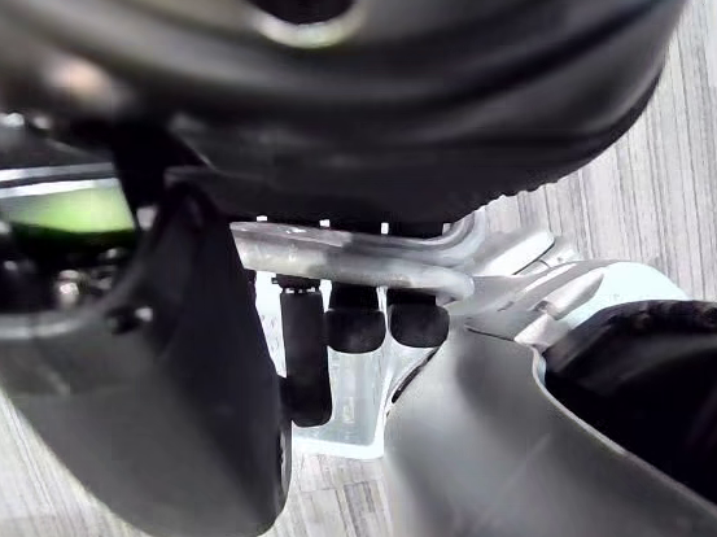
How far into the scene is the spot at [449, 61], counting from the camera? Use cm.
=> 4.6 centimetres.
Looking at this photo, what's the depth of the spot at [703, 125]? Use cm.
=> 63.8 centimetres.
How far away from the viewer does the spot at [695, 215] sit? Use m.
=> 0.659 metres.
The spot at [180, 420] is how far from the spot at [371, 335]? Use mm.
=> 66 millimetres.
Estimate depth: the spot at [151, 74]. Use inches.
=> 1.8 inches.
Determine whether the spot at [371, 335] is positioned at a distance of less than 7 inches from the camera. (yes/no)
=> Yes.
